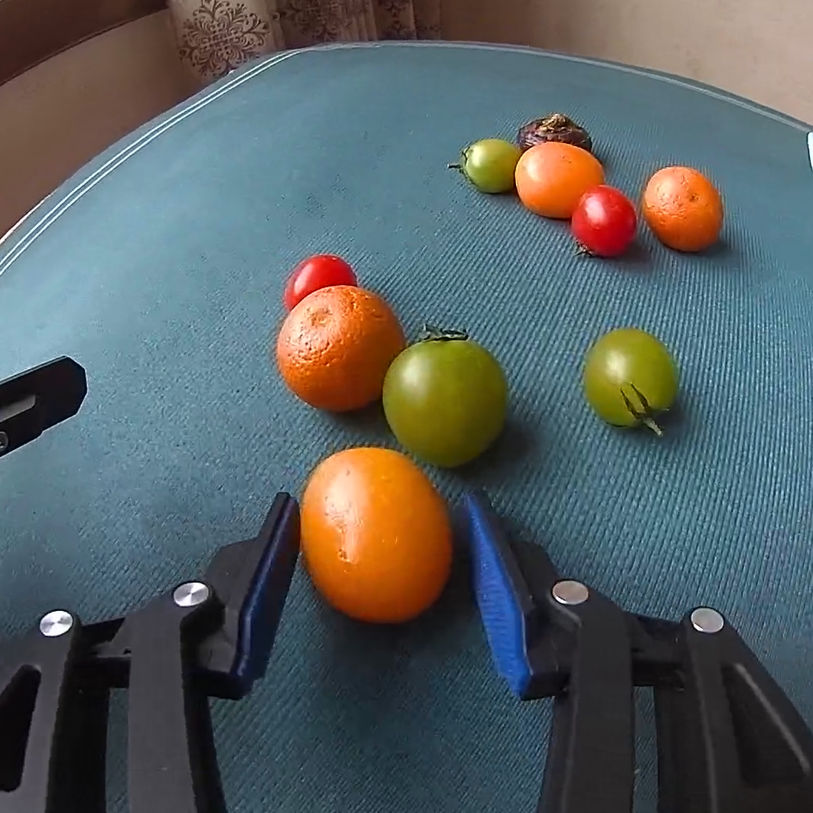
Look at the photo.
Q1. If a depth map placed the smooth orange fruit seen at <374, 519> at the distance where the smaller green tomato seen at <489, 163> really is, would the mapped distance for the smooth orange fruit seen at <374, 519> be too high or too low?
[1] too low
[2] too high
A1. [2]

Q2. Scanning the photo bottom row first and moving up, which gets encountered earlier, the smaller green tomato seen at <489, 163> or the smooth orange fruit seen at <374, 519>?
[1] the smooth orange fruit
[2] the smaller green tomato
A2. [1]

